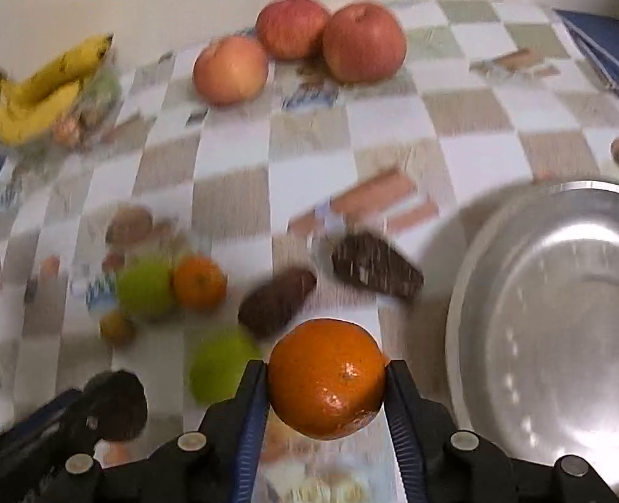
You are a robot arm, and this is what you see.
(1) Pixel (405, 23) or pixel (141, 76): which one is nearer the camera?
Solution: pixel (405, 23)
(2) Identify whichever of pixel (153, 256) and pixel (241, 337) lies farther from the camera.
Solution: pixel (153, 256)
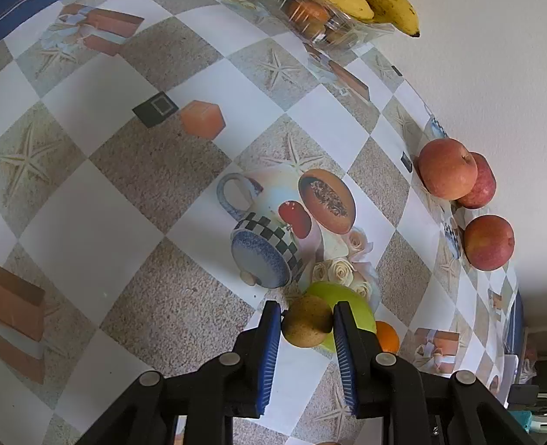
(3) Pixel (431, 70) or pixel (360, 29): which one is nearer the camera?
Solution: pixel (360, 29)
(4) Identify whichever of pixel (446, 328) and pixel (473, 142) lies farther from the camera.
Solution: pixel (473, 142)
